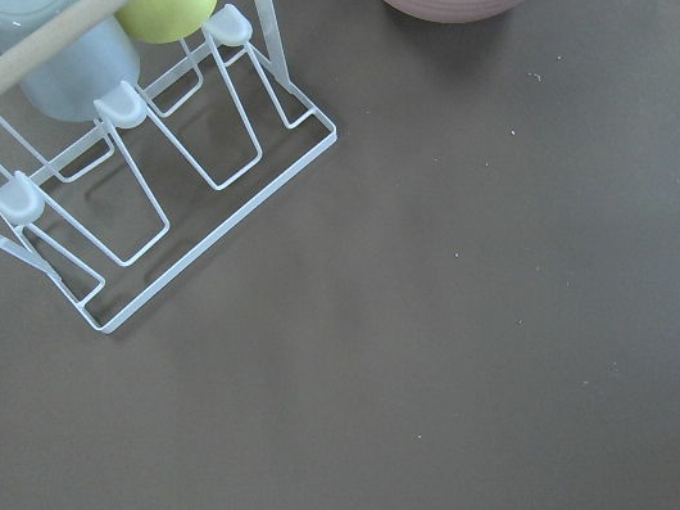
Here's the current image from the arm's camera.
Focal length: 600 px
Seen from the camera, the spot at pixel 646,55 lies at a depth of 0.483 m.
Seen from the camera, the spot at pixel 317,175 lies at a depth of 0.461 m.
Seen from the camera, the spot at pixel 601,141 lies at a depth of 0.461 m.
Seen from the camera, the spot at pixel 552,380 lies at a depth of 0.408 m.
Seen from the camera, the spot at pixel 108,140 lies at a depth of 0.468 m.
Seen from the camera, the spot at pixel 181,288 lies at a depth of 0.438 m.
Seen from the camera, the spot at pixel 629,108 lies at a depth of 0.469 m.
